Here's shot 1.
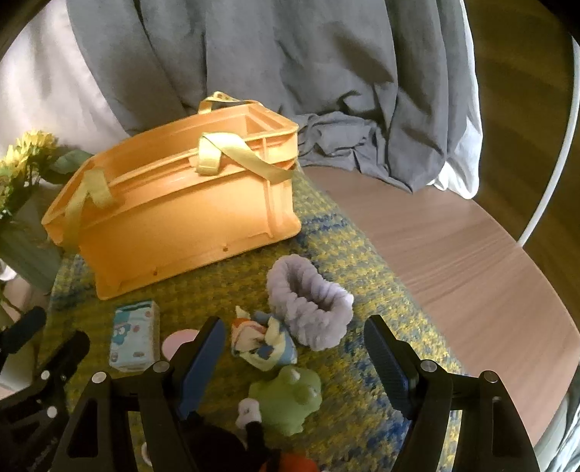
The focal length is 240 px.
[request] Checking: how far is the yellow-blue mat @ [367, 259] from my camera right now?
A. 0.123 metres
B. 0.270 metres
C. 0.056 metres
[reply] B. 0.270 metres
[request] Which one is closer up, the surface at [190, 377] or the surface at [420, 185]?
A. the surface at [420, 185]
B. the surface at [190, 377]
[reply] B. the surface at [190, 377]
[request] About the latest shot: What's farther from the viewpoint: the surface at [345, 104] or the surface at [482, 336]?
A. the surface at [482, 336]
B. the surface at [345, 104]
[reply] B. the surface at [345, 104]
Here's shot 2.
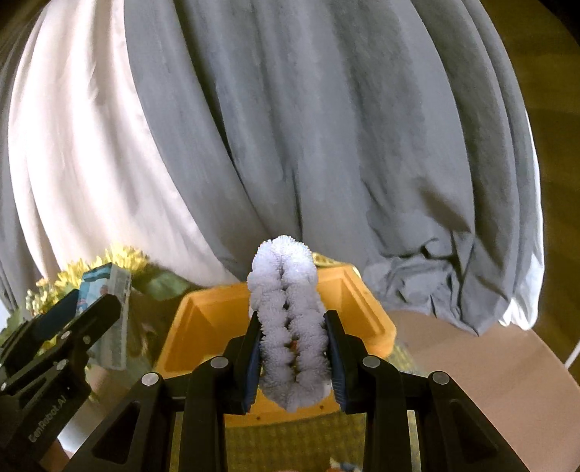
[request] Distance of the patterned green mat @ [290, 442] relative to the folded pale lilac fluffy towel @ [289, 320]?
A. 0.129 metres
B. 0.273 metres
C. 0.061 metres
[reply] B. 0.273 metres
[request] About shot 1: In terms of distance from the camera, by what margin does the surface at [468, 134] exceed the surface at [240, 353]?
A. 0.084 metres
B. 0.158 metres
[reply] B. 0.158 metres
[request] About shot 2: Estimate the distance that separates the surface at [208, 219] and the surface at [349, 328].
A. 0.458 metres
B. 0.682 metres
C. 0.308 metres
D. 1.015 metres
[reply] C. 0.308 metres
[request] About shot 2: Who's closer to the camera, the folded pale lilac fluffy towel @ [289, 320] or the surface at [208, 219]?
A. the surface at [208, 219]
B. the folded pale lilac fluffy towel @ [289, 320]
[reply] B. the folded pale lilac fluffy towel @ [289, 320]
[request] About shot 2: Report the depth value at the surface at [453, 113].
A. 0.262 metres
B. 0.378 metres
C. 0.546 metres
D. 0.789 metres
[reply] A. 0.262 metres
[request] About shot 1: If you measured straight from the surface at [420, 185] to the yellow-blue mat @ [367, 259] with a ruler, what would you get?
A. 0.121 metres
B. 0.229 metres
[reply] B. 0.229 metres
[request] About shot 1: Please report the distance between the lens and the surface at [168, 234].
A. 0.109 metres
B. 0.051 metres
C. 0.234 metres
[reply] C. 0.234 metres
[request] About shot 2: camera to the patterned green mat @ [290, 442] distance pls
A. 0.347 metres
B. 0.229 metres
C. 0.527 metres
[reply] B. 0.229 metres
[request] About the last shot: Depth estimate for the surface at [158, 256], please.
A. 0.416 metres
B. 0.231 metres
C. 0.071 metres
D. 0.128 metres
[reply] A. 0.416 metres
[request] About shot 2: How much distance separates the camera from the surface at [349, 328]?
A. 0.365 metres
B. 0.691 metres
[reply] A. 0.365 metres
